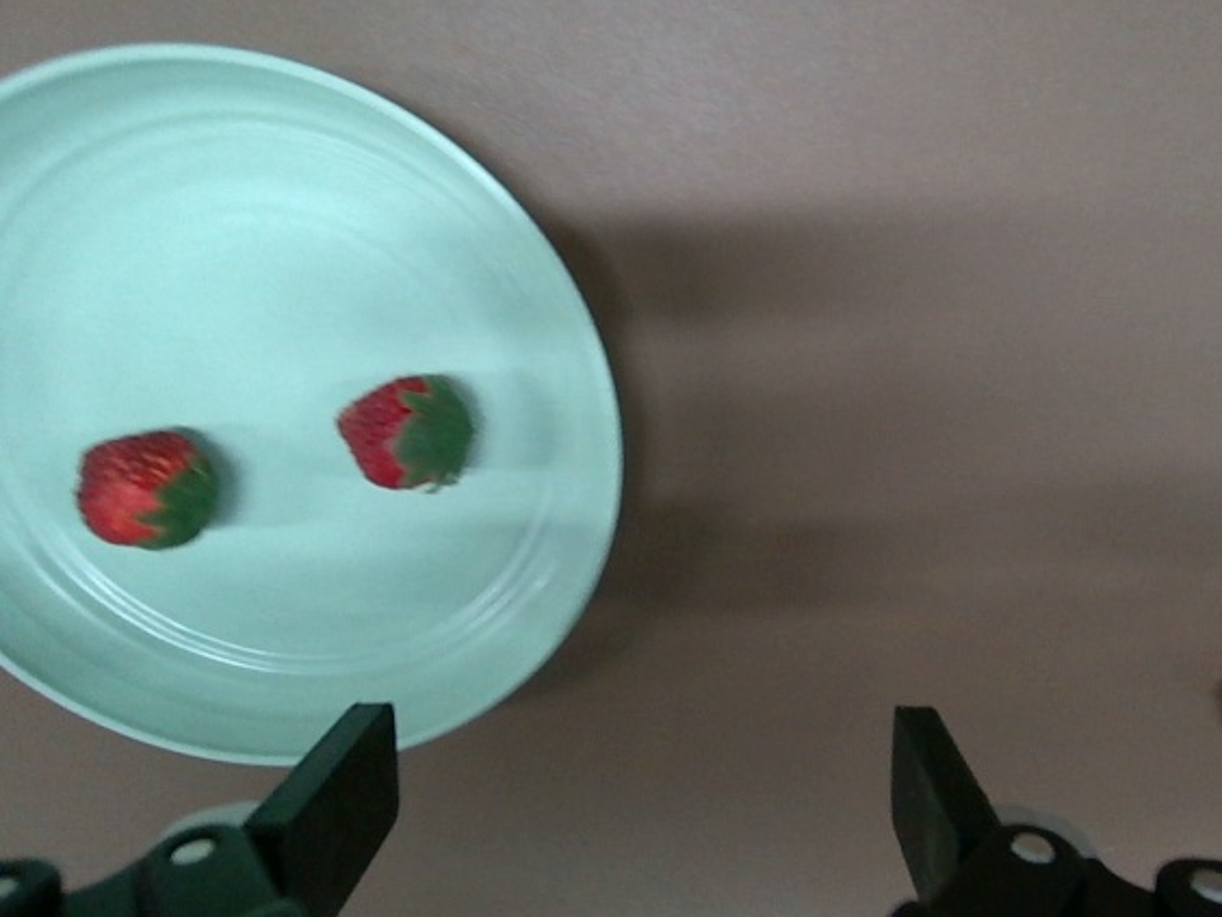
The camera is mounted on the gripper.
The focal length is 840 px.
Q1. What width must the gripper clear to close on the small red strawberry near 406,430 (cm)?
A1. 3.1 cm

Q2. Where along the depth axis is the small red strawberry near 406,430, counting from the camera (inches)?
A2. 8.5 in

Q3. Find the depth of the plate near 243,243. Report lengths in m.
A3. 0.225 m

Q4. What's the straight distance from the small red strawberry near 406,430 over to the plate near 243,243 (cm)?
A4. 7.0 cm

